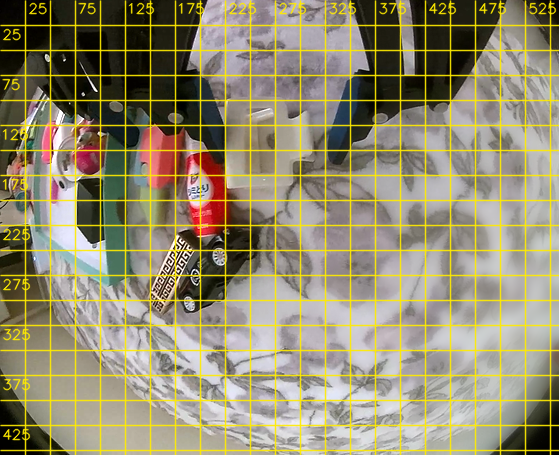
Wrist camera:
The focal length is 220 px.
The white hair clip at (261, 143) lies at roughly 11 centimetres from the camera.
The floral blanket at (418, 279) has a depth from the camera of 12 centimetres.
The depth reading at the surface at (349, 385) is 14 centimetres.
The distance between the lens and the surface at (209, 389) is 16 centimetres.
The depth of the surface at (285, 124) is 11 centimetres.
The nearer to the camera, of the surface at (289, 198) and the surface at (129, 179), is the surface at (289, 198).
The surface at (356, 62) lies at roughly 11 centimetres from the camera.
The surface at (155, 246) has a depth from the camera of 16 centimetres.
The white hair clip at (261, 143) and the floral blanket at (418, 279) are 14 centimetres apart.
